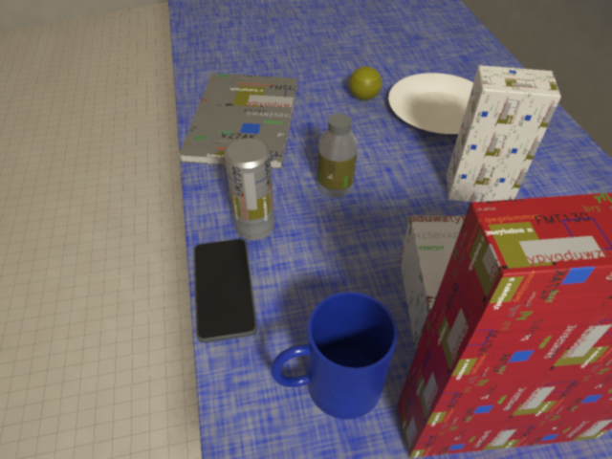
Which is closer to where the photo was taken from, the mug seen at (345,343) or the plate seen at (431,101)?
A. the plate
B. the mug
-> B
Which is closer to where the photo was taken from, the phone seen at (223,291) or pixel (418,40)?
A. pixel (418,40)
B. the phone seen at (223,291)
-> B
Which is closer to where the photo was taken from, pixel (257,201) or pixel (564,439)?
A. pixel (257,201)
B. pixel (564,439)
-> B
